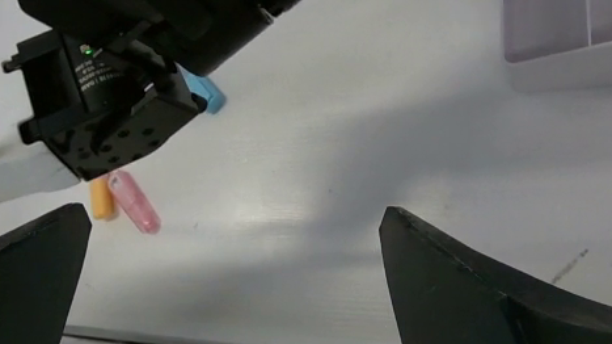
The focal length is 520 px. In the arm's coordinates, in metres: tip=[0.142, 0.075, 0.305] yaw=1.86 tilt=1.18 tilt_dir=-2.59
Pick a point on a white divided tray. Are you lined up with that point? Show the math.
White divided tray: pixel (575, 32)
Where the gripper would land if lowered straight down: (451, 255)
Gap right in the picture: about 0.102 m
Gap up in the picture: about 0.155 m
Picture right, in the arm's axes = (cos(yaw), sin(yaw)) = (cos(1.86), sin(1.86)) = (-0.285, 0.958)
Picture up, in the arm's axes = (-sin(yaw), cos(yaw)) = (-0.958, -0.285)
Move = gap right * picture right + gap up * picture up = 0.102 * (-0.285, 0.958) + 0.155 * (-0.958, -0.285) = (-0.178, 0.054) m
New position = tip + move = (0.142, 0.075) + (-0.178, 0.054) = (-0.036, 0.129) m
Length of the move = sqrt((-0.178)^2 + 0.054^2) = 0.186 m
Lined up (within 0.02 m)? 0.186 >= 0.02, so no
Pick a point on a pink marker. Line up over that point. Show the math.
Pink marker: pixel (127, 193)
Where the gripper would land if lowered straight down: (451, 255)
Gap right in the picture: about -0.324 m
Gap up in the picture: about 0.071 m
Picture right, in the arm's axes = (cos(yaw), sin(yaw)) = (cos(1.86), sin(1.86)) = (-0.285, 0.958)
Picture up, in the arm's axes = (-sin(yaw), cos(yaw)) = (-0.958, -0.285)
Move = gap right * picture right + gap up * picture up = -0.324 * (-0.285, 0.958) + 0.071 * (-0.958, -0.285) = (0.024, -0.331) m
New position = tip + move = (0.142, 0.075) + (0.024, -0.331) = (0.166, -0.256) m
Length of the move = sqrt(0.024^2 + (-0.331)^2) = 0.332 m
Lined up before moving (within 0.02 m)? 0.332 >= 0.02, so no
